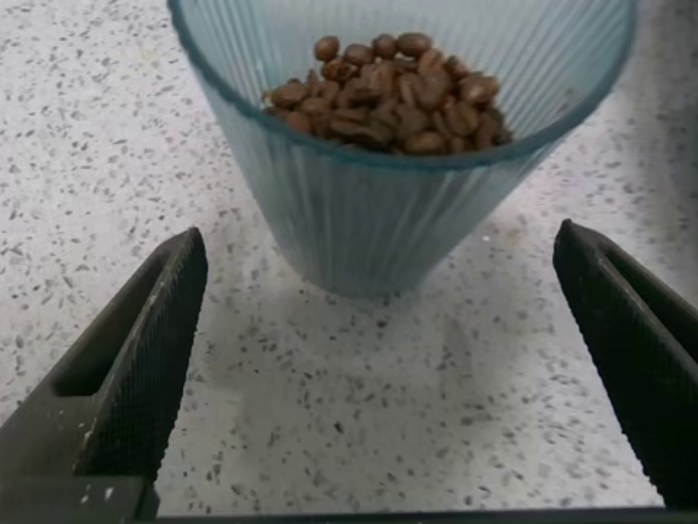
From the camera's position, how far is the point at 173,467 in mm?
152

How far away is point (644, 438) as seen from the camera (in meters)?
0.089

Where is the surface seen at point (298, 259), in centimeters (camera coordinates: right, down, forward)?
(-1.6, -0.1, 15.0)

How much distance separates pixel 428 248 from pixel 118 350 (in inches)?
2.76

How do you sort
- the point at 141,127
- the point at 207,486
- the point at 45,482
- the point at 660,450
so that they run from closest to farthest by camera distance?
1. the point at 45,482
2. the point at 660,450
3. the point at 207,486
4. the point at 141,127

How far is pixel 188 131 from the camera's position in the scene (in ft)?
0.638

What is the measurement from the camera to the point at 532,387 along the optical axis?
166mm

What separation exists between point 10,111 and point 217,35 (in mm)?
147

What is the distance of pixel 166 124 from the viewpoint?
0.195 metres

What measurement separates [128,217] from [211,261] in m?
0.038

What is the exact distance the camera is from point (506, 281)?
179mm

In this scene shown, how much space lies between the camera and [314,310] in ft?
0.563

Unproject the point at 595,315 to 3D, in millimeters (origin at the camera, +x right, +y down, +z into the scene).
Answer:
(55, 12, 106)

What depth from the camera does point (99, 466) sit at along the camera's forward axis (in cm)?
6.7

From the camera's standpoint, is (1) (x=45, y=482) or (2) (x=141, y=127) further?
(2) (x=141, y=127)

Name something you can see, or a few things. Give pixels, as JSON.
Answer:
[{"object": "cup", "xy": [404, 146]}]

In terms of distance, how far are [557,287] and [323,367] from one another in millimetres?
93

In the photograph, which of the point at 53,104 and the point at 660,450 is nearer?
the point at 660,450
